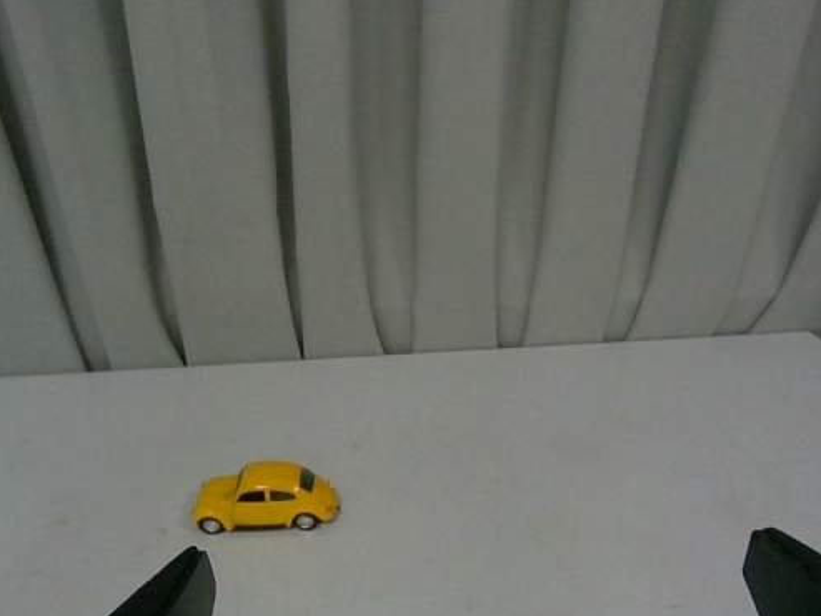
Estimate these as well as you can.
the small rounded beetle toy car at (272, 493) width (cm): 4.7
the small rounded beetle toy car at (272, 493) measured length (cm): 10.1
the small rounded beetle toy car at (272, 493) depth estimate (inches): 18.4
